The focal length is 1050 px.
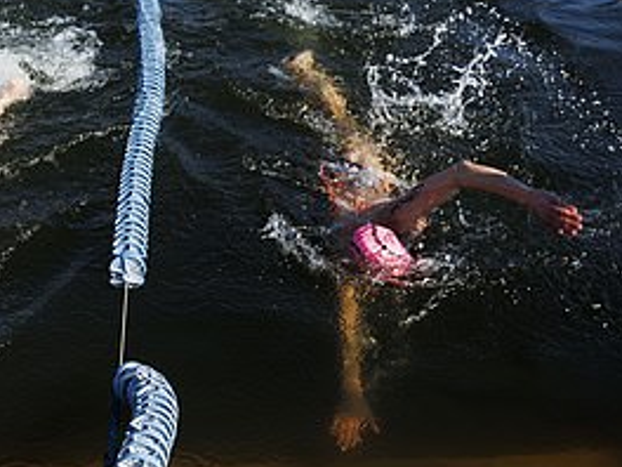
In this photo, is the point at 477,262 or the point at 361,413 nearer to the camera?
the point at 361,413

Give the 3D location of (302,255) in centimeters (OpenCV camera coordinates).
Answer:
(-5, 11, 512)

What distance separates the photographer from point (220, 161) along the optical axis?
18.8 feet

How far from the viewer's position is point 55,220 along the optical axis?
5.14 m

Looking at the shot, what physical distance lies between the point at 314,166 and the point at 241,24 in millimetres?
1754

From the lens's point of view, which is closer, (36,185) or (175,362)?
(175,362)

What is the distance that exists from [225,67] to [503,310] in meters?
2.53

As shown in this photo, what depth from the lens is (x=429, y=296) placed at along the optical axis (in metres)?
4.96

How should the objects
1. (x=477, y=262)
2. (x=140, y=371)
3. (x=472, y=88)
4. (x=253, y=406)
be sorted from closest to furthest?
1. (x=140, y=371)
2. (x=253, y=406)
3. (x=477, y=262)
4. (x=472, y=88)

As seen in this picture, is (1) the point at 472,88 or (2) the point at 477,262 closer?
(2) the point at 477,262

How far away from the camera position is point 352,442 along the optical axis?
13.6 feet

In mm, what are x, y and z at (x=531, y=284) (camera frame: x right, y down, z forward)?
(1002, 240, 5112)

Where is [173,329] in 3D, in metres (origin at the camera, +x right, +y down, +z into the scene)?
(-0.61, 0.42, 4.62)

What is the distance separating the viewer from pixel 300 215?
537 cm

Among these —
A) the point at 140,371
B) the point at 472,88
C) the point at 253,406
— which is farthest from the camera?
the point at 472,88

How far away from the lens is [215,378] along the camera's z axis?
441 cm

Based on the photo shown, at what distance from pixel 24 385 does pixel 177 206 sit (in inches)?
57.7

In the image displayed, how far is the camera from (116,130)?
583 cm

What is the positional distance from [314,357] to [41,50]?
309 cm

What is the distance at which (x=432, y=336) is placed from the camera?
476 cm

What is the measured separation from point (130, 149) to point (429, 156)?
64.2 inches

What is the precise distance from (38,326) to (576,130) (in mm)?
3329

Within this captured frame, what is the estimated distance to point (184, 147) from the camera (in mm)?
5788
